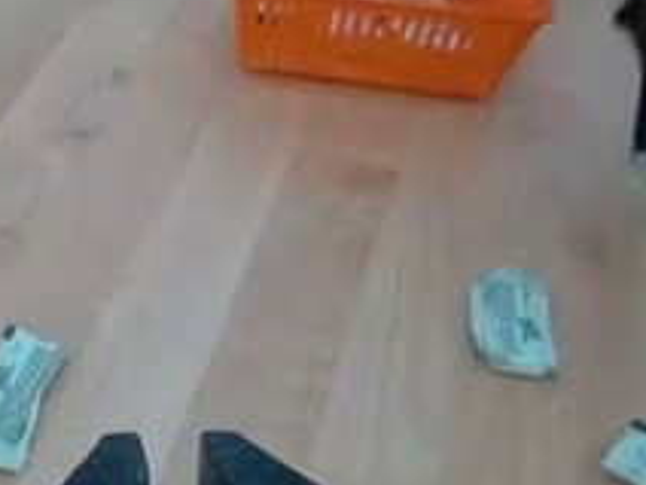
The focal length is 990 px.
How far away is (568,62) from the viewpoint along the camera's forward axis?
0.571m

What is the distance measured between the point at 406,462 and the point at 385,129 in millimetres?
189

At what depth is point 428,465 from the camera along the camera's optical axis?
374mm

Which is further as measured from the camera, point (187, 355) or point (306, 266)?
point (306, 266)

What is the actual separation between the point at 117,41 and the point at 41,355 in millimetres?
218

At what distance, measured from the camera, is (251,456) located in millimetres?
99

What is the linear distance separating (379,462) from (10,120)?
9.50 inches

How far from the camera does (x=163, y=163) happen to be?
46.4cm

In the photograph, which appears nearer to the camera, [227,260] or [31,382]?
[31,382]

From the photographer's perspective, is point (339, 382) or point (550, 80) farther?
point (550, 80)

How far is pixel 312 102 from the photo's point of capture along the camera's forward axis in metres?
0.513

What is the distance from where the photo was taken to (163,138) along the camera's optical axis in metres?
0.476

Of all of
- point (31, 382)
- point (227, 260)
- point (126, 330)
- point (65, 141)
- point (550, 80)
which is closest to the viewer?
point (31, 382)

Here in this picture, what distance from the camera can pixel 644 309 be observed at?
45.0 centimetres

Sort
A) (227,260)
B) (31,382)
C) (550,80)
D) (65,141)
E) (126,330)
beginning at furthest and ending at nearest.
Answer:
(550,80)
(65,141)
(227,260)
(126,330)
(31,382)

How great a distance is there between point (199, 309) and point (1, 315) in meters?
0.081

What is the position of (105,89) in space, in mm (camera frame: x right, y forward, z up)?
(-110, 494, 78)

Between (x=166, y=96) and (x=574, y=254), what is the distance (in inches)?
8.00

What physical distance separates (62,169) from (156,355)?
0.116 meters

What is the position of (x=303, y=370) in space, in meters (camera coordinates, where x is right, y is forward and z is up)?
(-0.009, 0.392, -0.050)

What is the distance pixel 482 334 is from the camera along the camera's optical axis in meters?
0.421

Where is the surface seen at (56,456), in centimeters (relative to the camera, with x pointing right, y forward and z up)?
(-9.5, 34.3, -7.7)

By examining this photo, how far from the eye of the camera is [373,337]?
0.412 metres
